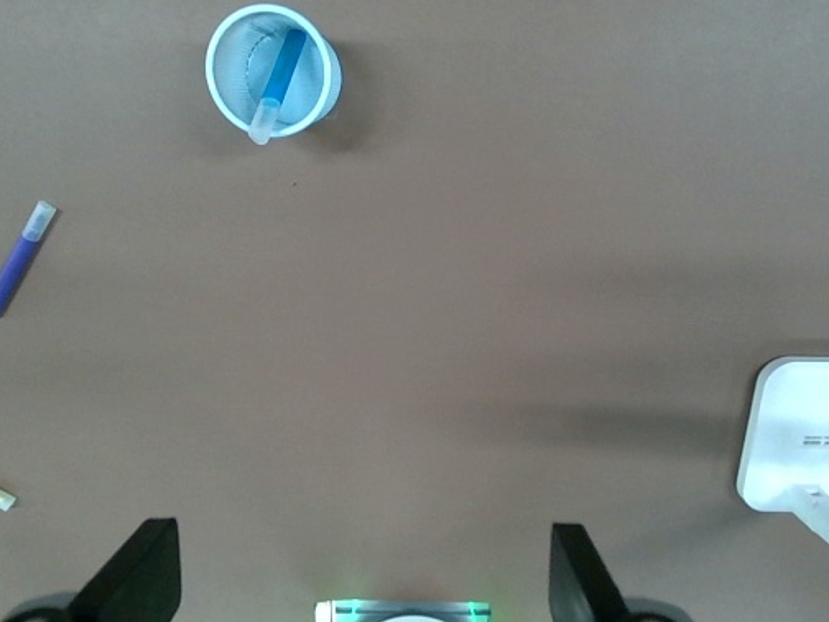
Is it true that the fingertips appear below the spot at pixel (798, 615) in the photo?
no

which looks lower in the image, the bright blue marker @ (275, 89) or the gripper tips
the gripper tips

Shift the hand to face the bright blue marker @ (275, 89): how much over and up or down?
8.9 centimetres to the left / 18.3 centimetres up

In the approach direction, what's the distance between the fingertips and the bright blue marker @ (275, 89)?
33.4 centimetres

